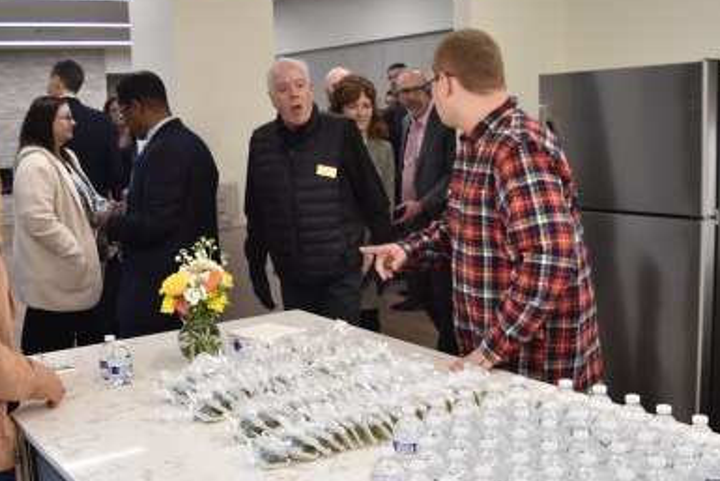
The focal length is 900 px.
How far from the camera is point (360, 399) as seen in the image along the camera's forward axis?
1.91 metres

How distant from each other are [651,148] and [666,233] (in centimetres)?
34

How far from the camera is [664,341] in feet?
11.9

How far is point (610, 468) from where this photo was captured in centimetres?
145

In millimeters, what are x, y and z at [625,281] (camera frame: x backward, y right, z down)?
(-3752, 1092, 171)

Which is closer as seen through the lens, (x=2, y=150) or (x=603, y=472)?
(x=603, y=472)

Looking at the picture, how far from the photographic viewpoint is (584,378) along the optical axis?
2358 mm

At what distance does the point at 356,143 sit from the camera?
3.47 metres

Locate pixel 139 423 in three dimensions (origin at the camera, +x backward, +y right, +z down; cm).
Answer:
(-200, -50, 41)

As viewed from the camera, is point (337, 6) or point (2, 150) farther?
point (2, 150)

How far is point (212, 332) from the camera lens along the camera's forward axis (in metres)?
2.48

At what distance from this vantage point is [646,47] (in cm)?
436

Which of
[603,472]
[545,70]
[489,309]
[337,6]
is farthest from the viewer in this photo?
[337,6]

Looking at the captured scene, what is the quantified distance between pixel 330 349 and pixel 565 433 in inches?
34.3

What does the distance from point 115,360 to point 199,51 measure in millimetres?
2021

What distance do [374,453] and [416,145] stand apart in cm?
315

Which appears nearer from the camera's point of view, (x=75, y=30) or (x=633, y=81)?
(x=633, y=81)

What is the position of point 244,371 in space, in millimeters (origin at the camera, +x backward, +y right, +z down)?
(-2152, -280, 315)

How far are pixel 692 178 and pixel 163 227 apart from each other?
1987 millimetres

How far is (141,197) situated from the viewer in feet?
10.8

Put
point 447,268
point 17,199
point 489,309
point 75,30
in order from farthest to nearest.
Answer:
1. point 75,30
2. point 447,268
3. point 17,199
4. point 489,309

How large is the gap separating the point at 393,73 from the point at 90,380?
4.38 m

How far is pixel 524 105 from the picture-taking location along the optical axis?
4.67 meters
